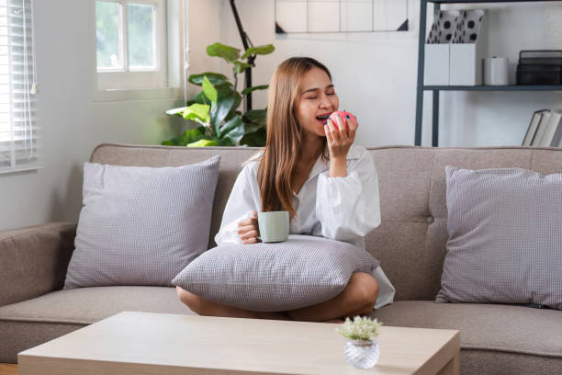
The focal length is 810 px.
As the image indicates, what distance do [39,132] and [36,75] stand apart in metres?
0.19

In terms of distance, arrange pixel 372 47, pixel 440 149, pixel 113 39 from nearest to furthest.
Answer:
pixel 440 149 → pixel 113 39 → pixel 372 47

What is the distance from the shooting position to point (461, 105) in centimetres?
387

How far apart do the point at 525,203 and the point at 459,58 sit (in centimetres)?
143

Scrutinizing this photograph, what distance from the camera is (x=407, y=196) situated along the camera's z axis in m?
2.41

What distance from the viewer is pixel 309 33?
4.04 meters

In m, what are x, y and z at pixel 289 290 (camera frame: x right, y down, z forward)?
(0.02, 0.23, 1.82)

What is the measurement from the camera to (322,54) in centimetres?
402

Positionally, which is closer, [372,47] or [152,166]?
[152,166]

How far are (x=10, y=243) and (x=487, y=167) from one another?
1.39 m

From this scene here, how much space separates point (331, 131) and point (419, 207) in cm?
52

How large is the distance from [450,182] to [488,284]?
32cm

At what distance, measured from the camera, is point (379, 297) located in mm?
2180

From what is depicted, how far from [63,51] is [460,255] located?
1.57m

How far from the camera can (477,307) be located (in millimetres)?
2111

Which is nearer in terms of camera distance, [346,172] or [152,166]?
[346,172]

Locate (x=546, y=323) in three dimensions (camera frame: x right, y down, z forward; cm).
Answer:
(64, 33, 194)

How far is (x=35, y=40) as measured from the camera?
270cm

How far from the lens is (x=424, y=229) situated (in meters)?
2.38

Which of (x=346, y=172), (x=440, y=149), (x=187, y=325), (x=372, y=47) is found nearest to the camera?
(x=187, y=325)

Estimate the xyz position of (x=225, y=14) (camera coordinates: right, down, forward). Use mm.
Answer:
(-284, -884, 4137)

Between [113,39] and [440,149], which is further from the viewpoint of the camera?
[113,39]

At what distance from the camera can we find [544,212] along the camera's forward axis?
84.4 inches
